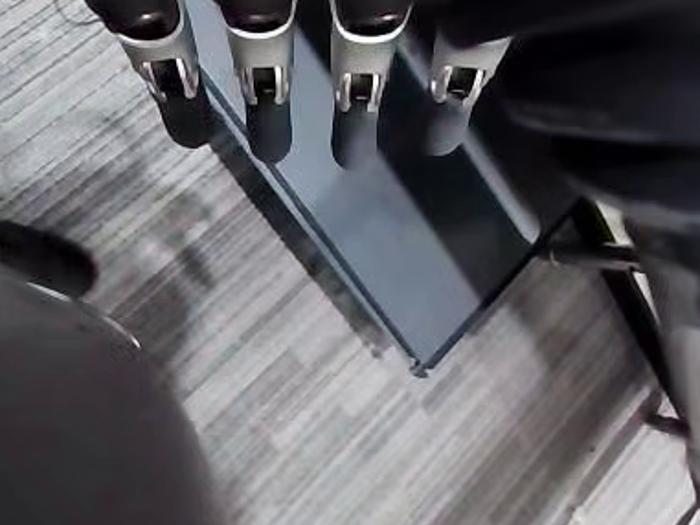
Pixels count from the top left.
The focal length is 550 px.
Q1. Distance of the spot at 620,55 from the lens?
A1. 6.5 cm.

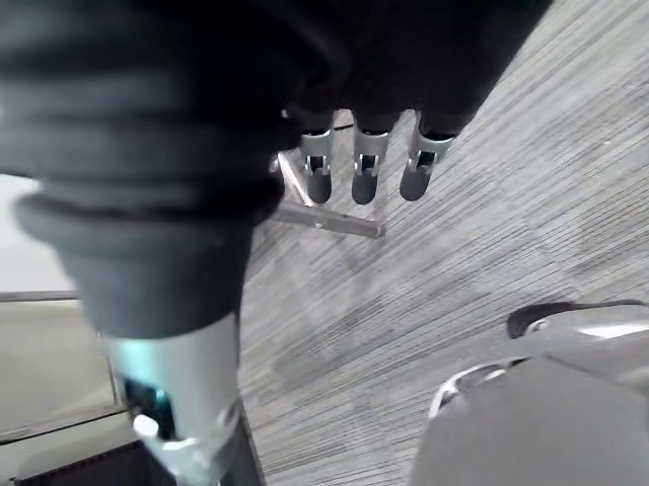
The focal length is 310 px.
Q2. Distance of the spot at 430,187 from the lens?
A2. 60.5 cm.

